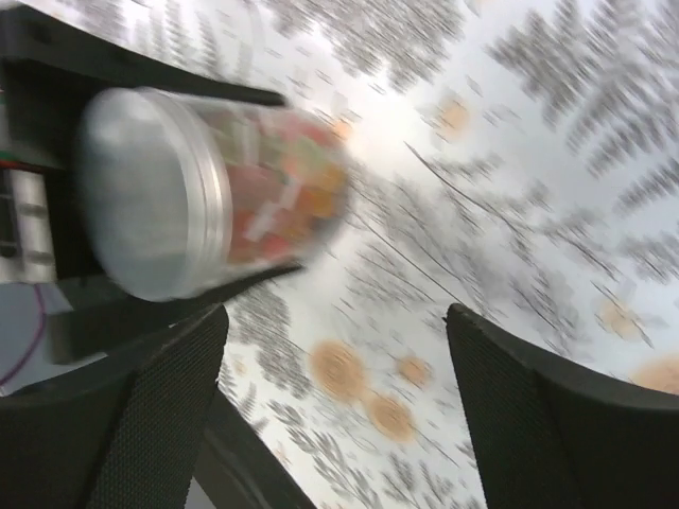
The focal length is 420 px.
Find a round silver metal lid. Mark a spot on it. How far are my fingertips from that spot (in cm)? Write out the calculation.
Where the fingertips would meet: at (335, 312), depth ≈ 14.9 cm
Round silver metal lid: at (142, 196), depth ≈ 16.1 cm
Ahead = object depth − fingertip depth = 16.1 − 14.9 = 1.2 cm
Right of the fingertips ≈ -7.5 cm
Down from the fingertips ≈ -4.3 cm
Total distance = √(ahead² + right² + down²) = √(1.2² + (-7.5)² + (-4.3)²) = 8.7 cm
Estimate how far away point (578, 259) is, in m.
0.171
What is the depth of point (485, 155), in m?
0.182
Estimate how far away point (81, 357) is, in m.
0.168
